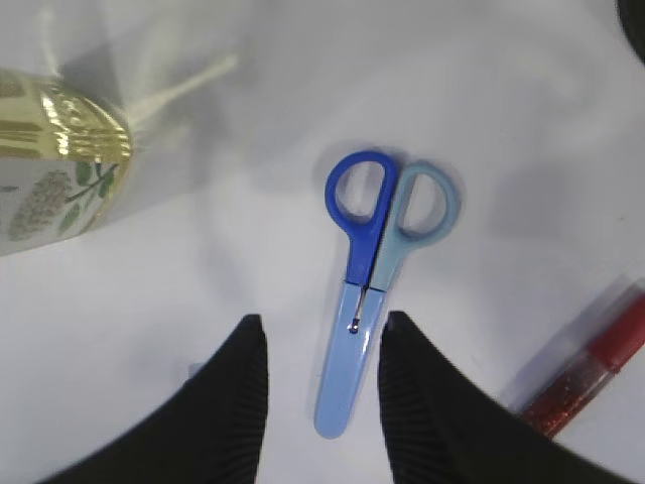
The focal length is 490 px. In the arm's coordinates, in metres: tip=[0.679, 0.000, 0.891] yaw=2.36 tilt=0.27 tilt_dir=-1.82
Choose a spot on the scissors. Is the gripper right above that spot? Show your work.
Scissors: pixel (379, 244)
Where the gripper would land: (345, 244)
Error right in the image ≈ 0.014 m
Error up in the image ≈ 0.000 m
Image right, in the arm's axes = (cos(yaw), sin(yaw)) = (cos(2.36), sin(2.36)) = (-0.710, 0.704)
Image up, in the arm's axes = (-sin(yaw), cos(yaw)) = (-0.704, -0.710)
Move = error right × image right + error up × image up = 0.014 × (-0.710, 0.704) + 0.000 × (-0.704, -0.710) = (-0.010, 0.010) m
Target = tip + move = (0.679, 0.000) + (-0.010, 0.010) = (0.669, 0.010) m
Distance to move = √((-0.010)² + 0.010²) = 0.014 m
Lined up (within 0.02 m)? 0.014 < 0.02, so yes
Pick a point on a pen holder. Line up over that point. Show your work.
Pen holder: pixel (66, 143)
Where the gripper would land: (345, 244)
Error right in the image ≈ -0.095 m
Error up in the image ≈ 0.041 m
Image right, in the arm's axes = (cos(yaw), sin(yaw)) = (cos(2.36), sin(2.36)) = (-0.710, 0.704)
Image up, in the arm's axes = (-sin(yaw), cos(yaw)) = (-0.704, -0.710)
Move = error right × image right + error up × image up = -0.095 × (-0.710, 0.704) + 0.041 × (-0.704, -0.710) = (0.039, -0.096) m
Target = tip + move = (0.679, 0.000) + (0.039, -0.096) = (0.718, -0.096) m
Distance to move = √(0.039² + (-0.096)²) = 0.104 m
Lined up to begin with (within 0.02 m)? 0.104 ≥ 0.02, so no
